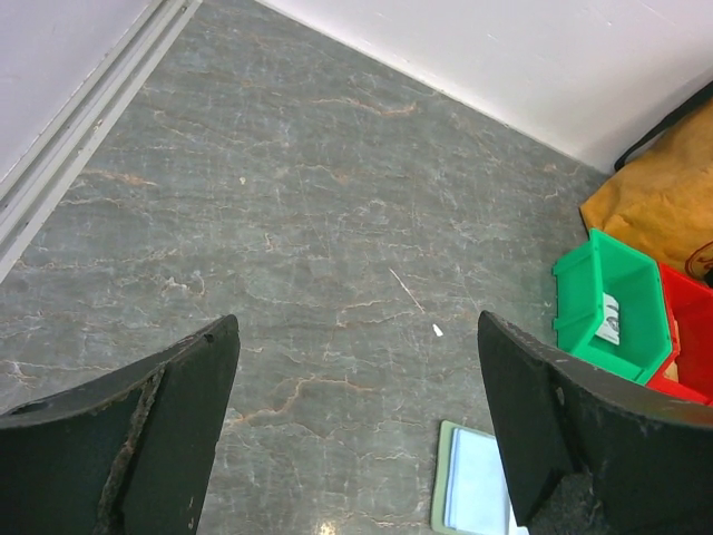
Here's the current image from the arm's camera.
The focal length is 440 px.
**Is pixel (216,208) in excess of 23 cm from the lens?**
yes

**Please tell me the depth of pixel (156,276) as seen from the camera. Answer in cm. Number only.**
42.3

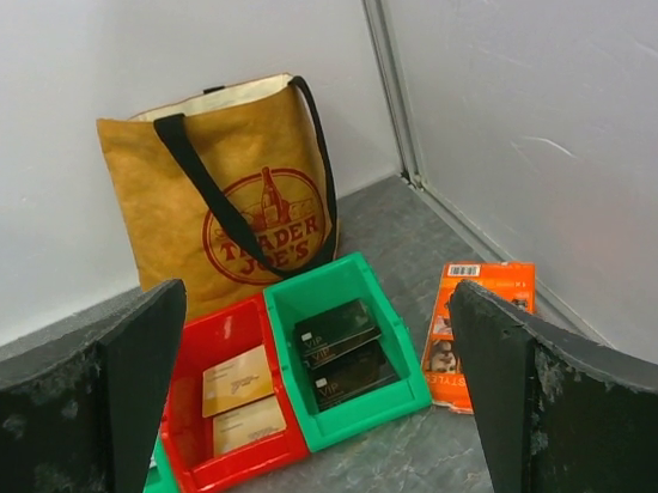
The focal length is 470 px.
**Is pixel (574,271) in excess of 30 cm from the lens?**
yes

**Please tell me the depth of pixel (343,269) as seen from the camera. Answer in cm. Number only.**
53.3

